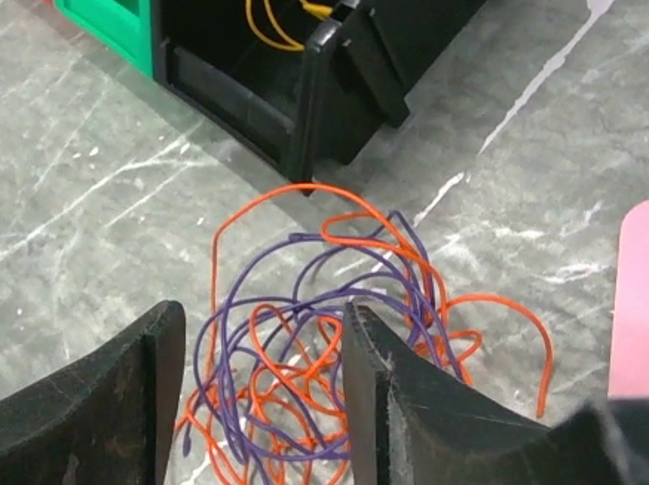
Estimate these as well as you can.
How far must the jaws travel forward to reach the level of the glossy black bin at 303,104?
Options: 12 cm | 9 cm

12 cm

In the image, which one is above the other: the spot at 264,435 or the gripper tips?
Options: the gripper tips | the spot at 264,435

the gripper tips

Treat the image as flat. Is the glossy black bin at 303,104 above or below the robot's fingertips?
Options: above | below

above

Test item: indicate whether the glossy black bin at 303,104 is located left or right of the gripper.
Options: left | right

right

